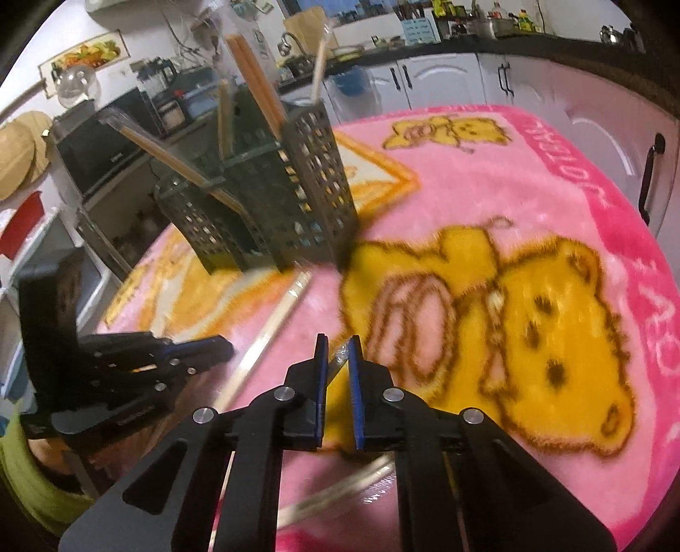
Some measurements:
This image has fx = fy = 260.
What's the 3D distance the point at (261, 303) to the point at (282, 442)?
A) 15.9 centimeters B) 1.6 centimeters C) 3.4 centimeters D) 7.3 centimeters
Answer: A) 15.9 centimeters
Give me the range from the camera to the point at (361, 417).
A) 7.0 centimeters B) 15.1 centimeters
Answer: A) 7.0 centimeters
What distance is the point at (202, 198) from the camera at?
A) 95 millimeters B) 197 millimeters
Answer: B) 197 millimeters
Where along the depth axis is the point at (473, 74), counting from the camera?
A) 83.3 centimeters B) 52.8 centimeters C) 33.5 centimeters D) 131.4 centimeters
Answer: A) 83.3 centimeters
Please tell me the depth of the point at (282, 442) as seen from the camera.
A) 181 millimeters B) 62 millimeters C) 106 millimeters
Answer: B) 62 millimeters
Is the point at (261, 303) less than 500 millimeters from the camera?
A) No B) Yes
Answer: B) Yes
